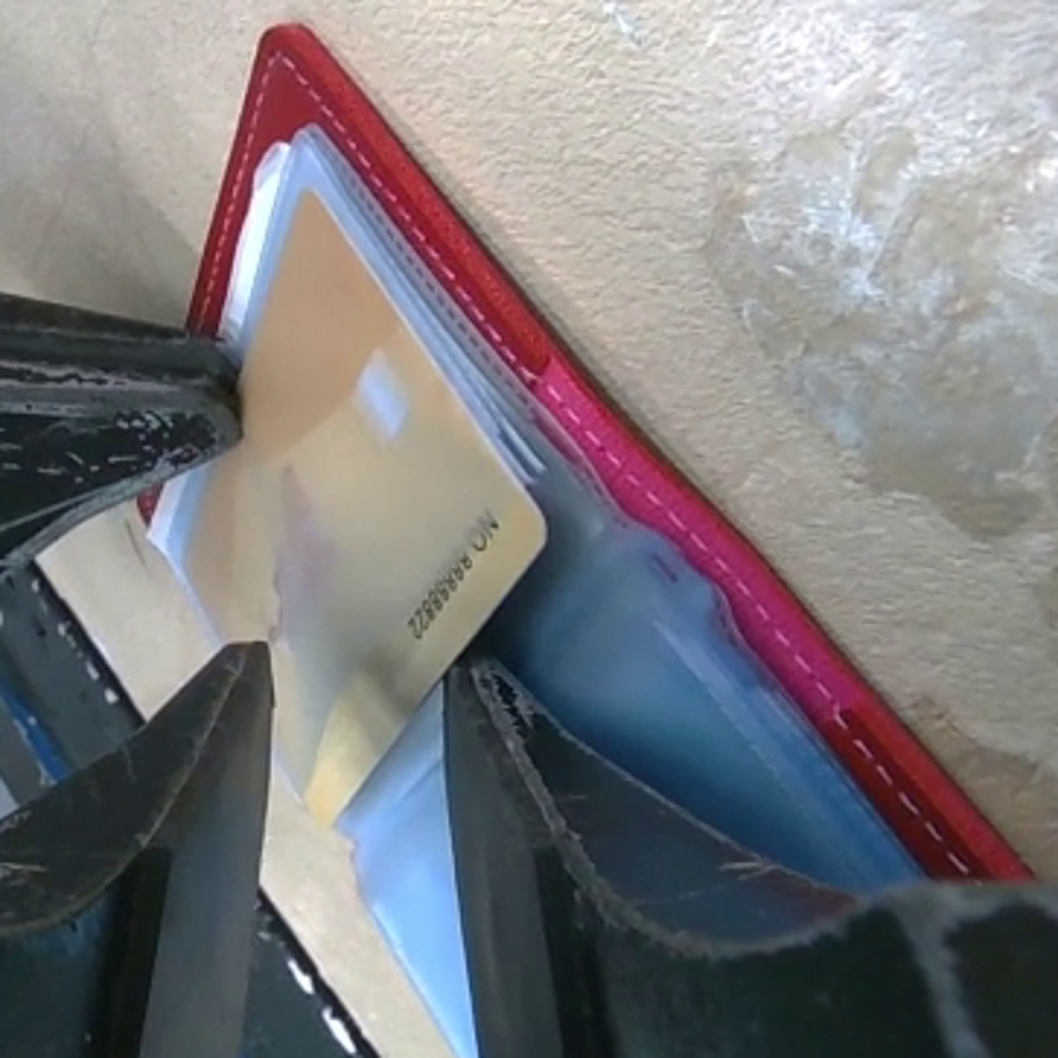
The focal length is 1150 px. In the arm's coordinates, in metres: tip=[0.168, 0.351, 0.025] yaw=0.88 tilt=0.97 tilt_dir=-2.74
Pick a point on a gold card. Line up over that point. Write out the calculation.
Gold card: pixel (359, 534)
Where the gripper would land: (382, 654)
Error right in the image ≈ -0.006 m
Error up in the image ≈ 0.016 m
Image right, in the arm's axes = (cos(yaw), sin(yaw)) = (cos(0.88), sin(0.88)) = (0.637, 0.771)
Image up, in the arm's axes = (-sin(yaw), cos(yaw)) = (-0.771, 0.637)
Move = error right * image right + error up * image up = -0.006 * (0.637, 0.771) + 0.016 * (-0.771, 0.637) = (-0.016, 0.006) m
Goal = tip + move = (0.168, 0.351) + (-0.016, 0.006) = (0.152, 0.357) m
Distance to move = sqrt((-0.016)^2 + 0.006^2) = 0.017 m
Lined up already (within 0.02 m)? 0.017 < 0.02, so yes
